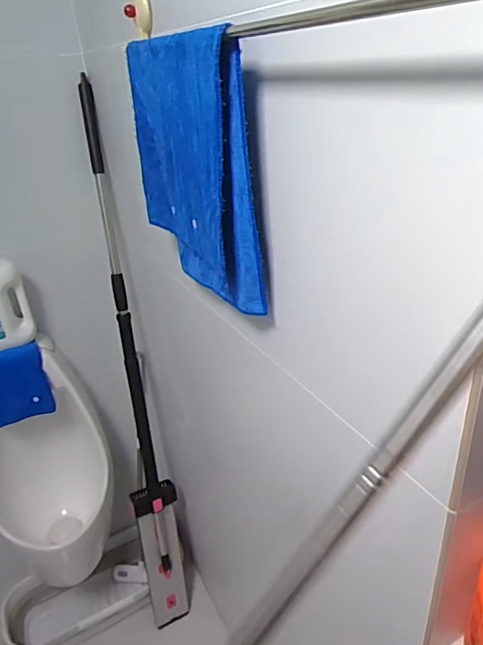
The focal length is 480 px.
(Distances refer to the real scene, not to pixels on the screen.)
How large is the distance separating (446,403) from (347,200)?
1.178ft

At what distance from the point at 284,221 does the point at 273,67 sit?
150mm

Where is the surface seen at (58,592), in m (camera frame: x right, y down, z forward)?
(-0.493, 0.724, 1.294)

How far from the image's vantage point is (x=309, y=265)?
1.852 feet

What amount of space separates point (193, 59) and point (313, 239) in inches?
8.75

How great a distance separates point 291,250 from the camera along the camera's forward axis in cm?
54.7

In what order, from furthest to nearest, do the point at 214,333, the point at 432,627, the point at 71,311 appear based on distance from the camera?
the point at 214,333
the point at 71,311
the point at 432,627

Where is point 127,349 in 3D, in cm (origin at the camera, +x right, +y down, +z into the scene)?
(-25.9, 6.2, 108.8)

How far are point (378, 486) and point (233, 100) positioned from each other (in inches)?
14.35

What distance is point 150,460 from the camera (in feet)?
3.897

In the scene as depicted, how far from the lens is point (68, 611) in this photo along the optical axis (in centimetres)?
132.8

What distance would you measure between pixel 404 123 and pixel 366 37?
0.314 ft

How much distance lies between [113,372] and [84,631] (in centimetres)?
63.5

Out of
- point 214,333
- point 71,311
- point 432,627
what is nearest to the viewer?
point 432,627

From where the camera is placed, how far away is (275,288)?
0.552 metres

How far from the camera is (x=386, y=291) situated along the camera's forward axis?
1.921 feet

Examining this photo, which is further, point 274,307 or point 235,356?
point 235,356

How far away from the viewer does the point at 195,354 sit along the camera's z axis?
1271 millimetres

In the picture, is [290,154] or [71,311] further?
[71,311]

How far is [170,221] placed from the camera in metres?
0.666

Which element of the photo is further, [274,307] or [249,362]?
[249,362]

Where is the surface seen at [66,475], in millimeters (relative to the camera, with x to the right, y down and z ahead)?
(-410, 358, 1126)

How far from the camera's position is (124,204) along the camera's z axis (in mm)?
1002
